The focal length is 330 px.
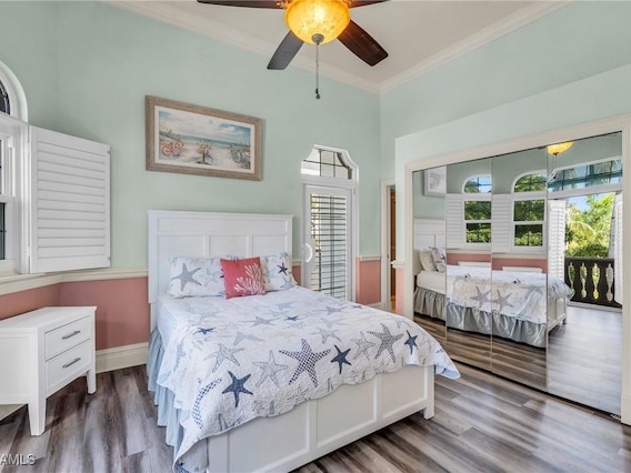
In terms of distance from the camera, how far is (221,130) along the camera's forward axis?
144 inches

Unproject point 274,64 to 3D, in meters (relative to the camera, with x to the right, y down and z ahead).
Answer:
(-0.32, -1.37, 2.61)

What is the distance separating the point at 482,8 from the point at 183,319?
13.1 feet

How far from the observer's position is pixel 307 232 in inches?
174

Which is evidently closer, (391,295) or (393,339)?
(393,339)

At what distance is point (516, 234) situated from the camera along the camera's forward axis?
2.88 metres

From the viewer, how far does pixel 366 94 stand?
486 cm

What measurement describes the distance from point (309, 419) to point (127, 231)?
251 centimetres

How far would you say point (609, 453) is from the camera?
1.94 m

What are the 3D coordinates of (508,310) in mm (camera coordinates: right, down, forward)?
(1740, 667, 2955)

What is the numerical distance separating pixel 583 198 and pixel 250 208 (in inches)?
124

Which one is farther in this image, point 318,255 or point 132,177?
point 318,255

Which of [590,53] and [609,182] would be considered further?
[590,53]

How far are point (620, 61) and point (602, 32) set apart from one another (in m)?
0.32

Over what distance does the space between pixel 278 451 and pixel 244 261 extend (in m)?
1.81

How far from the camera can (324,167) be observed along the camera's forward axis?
182 inches

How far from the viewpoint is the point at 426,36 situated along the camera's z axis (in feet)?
12.2

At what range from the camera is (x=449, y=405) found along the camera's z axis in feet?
8.18

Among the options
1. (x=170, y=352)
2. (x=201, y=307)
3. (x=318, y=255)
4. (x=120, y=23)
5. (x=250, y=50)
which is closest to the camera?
(x=170, y=352)

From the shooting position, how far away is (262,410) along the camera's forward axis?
1632mm

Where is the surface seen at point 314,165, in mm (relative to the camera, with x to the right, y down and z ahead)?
(-8, -974, 4508)

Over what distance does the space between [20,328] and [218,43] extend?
326 centimetres

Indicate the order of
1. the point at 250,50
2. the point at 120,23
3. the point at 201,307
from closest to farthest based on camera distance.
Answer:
the point at 201,307 → the point at 120,23 → the point at 250,50
